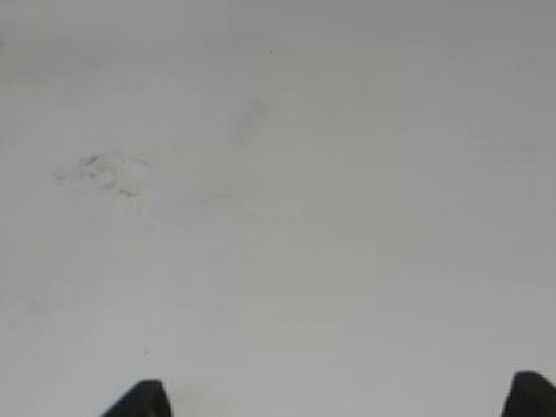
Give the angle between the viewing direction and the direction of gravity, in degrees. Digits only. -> 43
